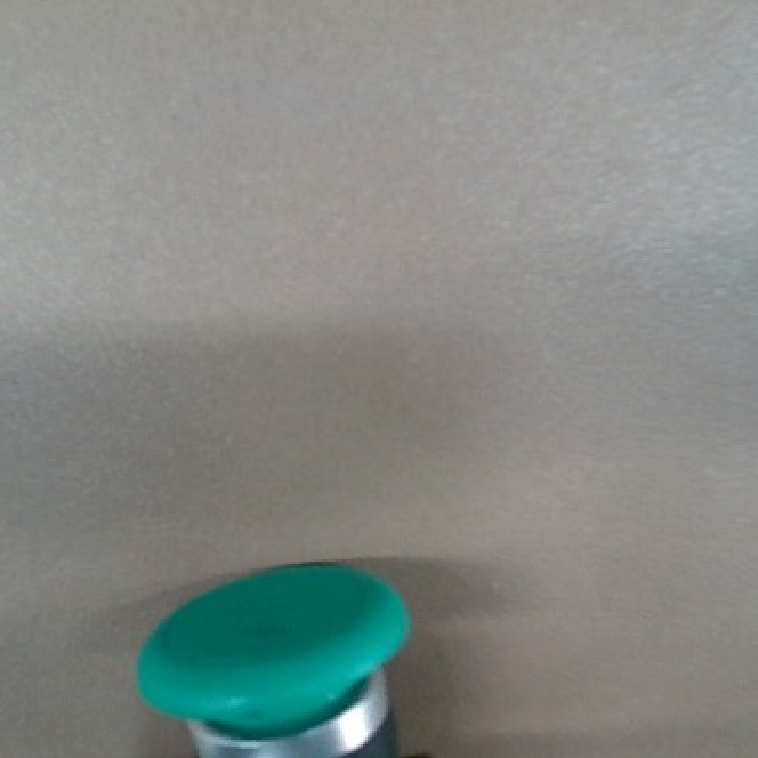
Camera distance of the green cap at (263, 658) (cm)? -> 11.9 centimetres.
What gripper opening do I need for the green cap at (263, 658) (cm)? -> 3.7 centimetres.
